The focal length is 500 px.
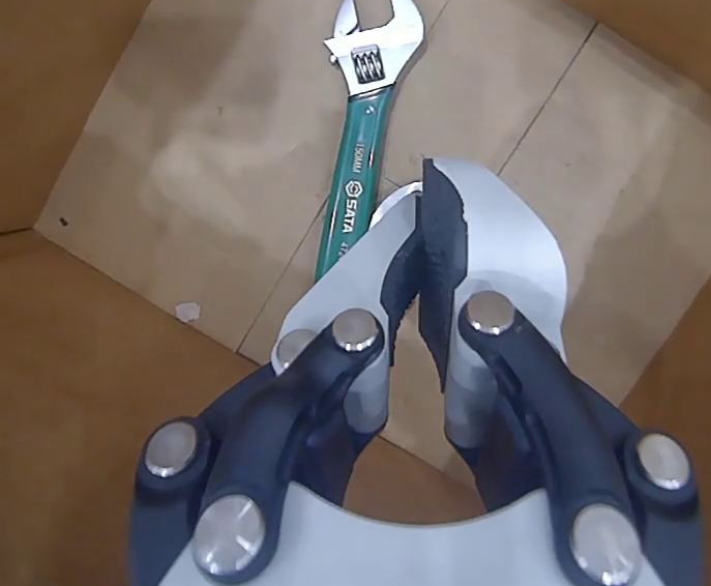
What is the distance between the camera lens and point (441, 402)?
9.90 inches

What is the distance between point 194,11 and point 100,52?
43 millimetres

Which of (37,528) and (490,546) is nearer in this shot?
(490,546)

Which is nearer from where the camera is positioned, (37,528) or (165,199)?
(37,528)

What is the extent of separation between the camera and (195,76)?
0.735ft

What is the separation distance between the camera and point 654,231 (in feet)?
0.694

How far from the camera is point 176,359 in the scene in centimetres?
23.1

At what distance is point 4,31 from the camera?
169mm

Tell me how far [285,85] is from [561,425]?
0.196m

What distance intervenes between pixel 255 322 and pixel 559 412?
0.198 m

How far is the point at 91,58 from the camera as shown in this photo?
212 mm

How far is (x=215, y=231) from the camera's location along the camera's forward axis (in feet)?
0.802

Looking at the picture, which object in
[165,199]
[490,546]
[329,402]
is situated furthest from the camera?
[165,199]

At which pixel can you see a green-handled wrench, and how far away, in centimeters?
[366,106], 21.0 centimeters

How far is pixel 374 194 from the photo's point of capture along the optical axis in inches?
8.74

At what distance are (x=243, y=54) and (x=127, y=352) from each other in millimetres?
135

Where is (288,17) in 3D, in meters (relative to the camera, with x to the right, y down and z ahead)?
(-0.033, -0.122, 0.210)

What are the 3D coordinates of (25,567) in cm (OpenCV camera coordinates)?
(-7.7, 6.4, 13.5)
